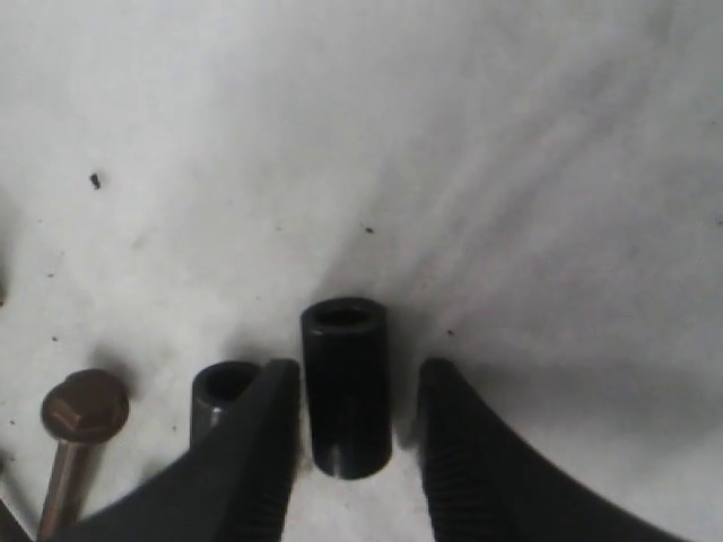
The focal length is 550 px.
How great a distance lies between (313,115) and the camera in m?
0.114

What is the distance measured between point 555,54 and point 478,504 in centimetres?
7.4

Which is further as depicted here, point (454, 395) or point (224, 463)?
point (454, 395)

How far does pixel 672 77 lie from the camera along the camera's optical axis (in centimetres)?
9.3

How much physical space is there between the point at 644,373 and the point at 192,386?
0.317ft

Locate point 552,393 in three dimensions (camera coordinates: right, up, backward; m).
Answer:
(0.039, -0.030, -0.116)

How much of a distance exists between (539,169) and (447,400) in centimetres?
4.5

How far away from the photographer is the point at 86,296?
0.480 feet

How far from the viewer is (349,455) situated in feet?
0.386

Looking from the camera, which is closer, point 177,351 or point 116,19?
point 116,19

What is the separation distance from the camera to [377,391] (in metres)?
0.117

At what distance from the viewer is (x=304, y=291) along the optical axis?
127 millimetres

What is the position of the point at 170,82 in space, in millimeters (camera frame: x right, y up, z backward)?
(-42, 36, -122)

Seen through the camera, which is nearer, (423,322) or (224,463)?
(224,463)

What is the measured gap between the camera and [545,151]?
0.337ft

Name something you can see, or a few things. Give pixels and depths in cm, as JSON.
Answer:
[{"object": "sleeve", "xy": [347, 390], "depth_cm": 11.3}]

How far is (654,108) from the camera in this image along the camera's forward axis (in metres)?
0.096

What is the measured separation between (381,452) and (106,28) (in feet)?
0.361
